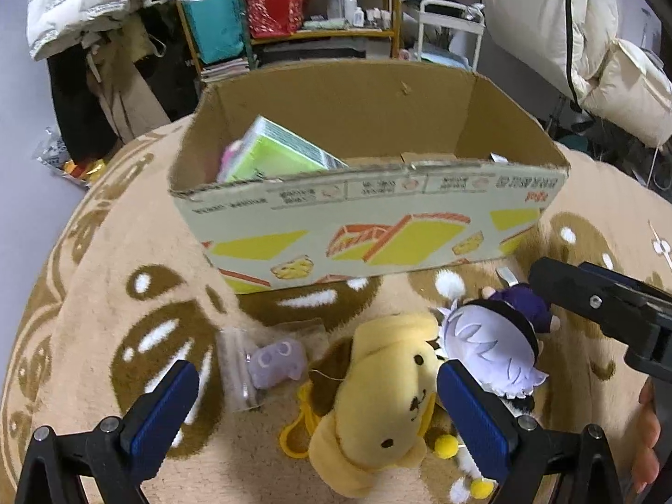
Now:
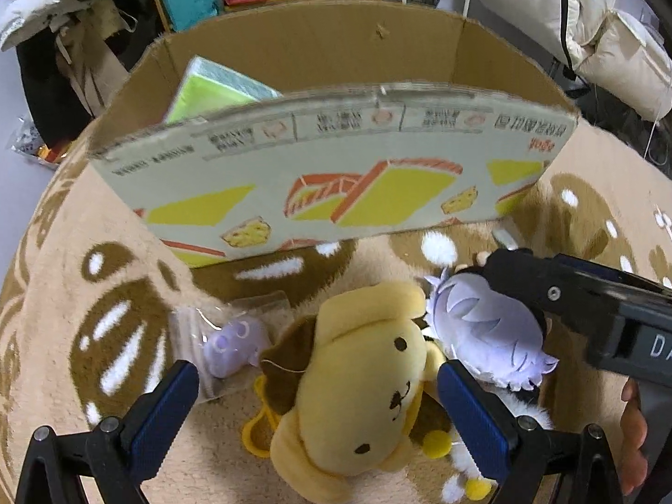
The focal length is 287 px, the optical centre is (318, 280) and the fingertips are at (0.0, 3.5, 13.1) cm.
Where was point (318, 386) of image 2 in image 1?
[353, 392]
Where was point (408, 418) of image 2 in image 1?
[423, 421]
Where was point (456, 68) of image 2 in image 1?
[468, 119]
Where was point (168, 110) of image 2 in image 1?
[225, 155]
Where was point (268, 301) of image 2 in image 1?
[306, 326]
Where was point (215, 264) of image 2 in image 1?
[259, 292]
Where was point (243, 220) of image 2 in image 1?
[293, 257]
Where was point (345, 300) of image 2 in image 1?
[375, 325]
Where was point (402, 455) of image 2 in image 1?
[417, 454]
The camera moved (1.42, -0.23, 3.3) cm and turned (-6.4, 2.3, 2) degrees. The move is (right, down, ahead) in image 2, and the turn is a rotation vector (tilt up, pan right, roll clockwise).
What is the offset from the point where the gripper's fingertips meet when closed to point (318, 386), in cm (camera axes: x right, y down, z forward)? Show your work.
In image 1: (353, 392)
Lens distortion: too large to triangulate
Depth by eye ≈ 10.7 cm
Right of the camera = (x - centre x) × depth / focal length = (318 - 318) × 10.7 / 287 = 0.0 cm
Down from the camera = (y - centre y) × depth / focal length = (386 - 280) × 10.7 / 287 = 4.0 cm
Offset = (right, down, depth) - fingertips = (0.0, 4.0, 10.7) - (0.0, 3.5, 13.1) = (0.0, 0.5, -2.4) cm
Between the fingers? yes
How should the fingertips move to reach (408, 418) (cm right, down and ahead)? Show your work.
In image 1: (423, 421)
Lens distortion: too large to triangulate
Depth by eye ≈ 11.6 cm
Right of the camera ≈ 4.2 cm
Down from the camera ≈ 6.3 cm
Offset = (right, down, depth) - fingertips = (4.2, 6.3, 11.6) - (0.0, 3.5, 13.1) = (4.2, 2.8, -1.5) cm
Between the fingers? no
